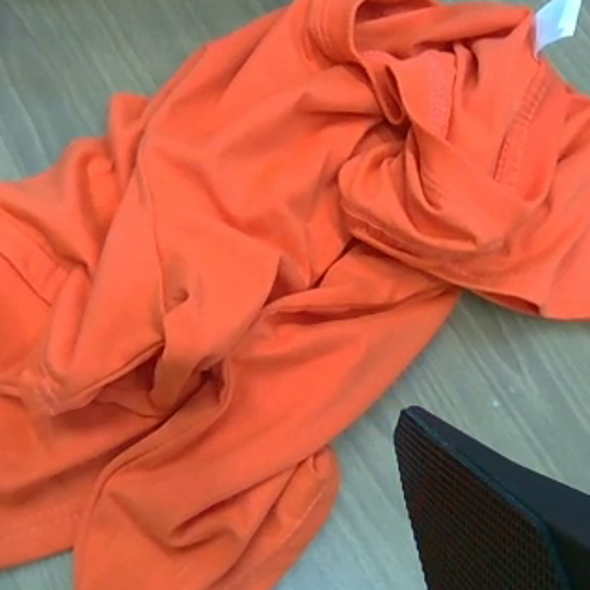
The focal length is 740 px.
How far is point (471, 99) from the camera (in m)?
0.33
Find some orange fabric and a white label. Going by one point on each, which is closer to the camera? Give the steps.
Orange fabric: at (170, 311), depth ≈ 27.4 cm
White label: at (559, 13), depth ≈ 32.9 cm
Comparison: 27.4 < 32.9
Closer to the camera: orange fabric
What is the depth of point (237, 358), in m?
0.30
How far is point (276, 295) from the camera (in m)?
0.32
